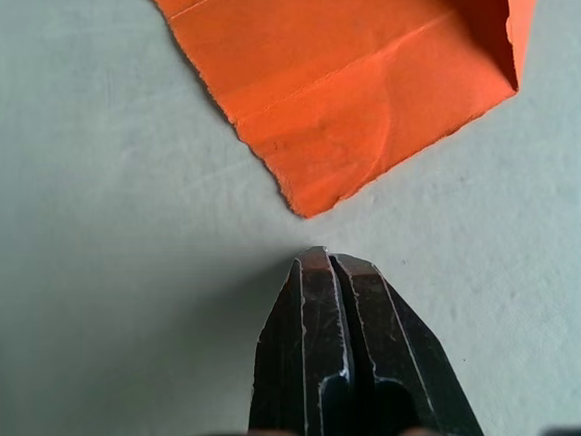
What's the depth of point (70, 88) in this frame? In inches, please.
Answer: 4.8 inches.
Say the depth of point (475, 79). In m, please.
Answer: 0.112 metres.
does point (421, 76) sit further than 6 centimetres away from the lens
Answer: Yes.
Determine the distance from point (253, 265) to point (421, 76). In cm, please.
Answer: 7.0 centimetres.
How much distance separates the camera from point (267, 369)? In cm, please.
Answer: 6.1 centimetres.
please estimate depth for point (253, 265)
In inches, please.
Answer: 4.3 inches.
